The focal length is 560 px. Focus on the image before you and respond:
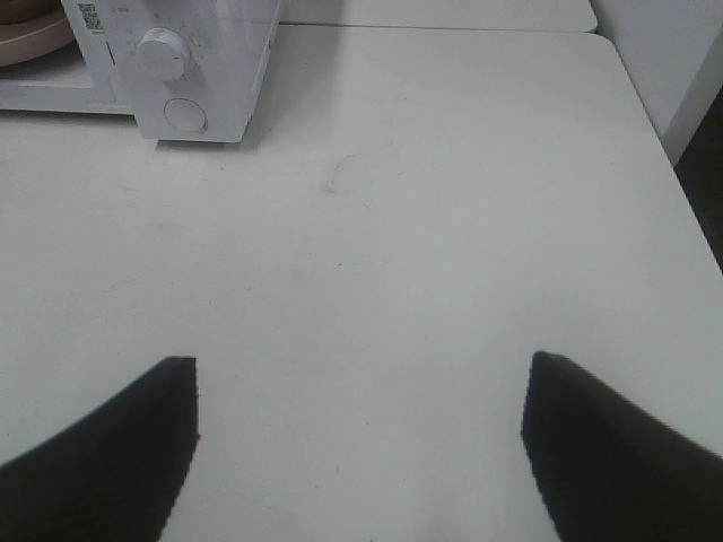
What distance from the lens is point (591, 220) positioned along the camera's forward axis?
1.600 feet

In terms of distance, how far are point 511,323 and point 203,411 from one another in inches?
8.89

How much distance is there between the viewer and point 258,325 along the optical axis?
41.6cm

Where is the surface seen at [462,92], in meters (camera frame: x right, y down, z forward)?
(0.108, -0.167, 0.603)

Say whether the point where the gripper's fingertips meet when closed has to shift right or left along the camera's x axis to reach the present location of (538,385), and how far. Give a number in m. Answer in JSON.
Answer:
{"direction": "right", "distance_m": 0.035}

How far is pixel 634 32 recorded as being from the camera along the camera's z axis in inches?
24.93

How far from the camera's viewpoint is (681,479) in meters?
0.073

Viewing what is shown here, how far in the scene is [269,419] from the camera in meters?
0.370

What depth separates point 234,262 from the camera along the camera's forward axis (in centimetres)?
45.3

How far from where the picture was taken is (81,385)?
1.262ft

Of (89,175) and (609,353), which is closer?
(609,353)

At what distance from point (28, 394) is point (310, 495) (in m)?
0.202

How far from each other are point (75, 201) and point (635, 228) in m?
0.482

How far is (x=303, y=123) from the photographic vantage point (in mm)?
565

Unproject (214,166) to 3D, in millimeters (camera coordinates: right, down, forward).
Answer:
(-136, -76, 523)

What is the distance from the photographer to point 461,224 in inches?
18.99

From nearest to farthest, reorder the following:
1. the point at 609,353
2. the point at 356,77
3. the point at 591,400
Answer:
the point at 591,400
the point at 609,353
the point at 356,77

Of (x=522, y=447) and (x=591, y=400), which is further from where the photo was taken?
(x=522, y=447)

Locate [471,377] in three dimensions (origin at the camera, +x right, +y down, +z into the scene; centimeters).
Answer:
(7.6, 8.9, 39.0)

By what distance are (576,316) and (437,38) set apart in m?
0.393

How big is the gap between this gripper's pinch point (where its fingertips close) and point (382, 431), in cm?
26.0

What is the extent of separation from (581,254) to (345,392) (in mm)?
227

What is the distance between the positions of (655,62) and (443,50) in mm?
223

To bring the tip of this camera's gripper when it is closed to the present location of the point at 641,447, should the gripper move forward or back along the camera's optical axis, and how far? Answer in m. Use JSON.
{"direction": "back", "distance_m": 0.039}

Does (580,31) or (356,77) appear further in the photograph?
(580,31)

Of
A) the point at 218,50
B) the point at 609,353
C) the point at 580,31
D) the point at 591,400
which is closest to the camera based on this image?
the point at 591,400

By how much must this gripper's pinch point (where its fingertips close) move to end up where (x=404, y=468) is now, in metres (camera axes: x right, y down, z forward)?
(0.027, 0.104, 0.230)
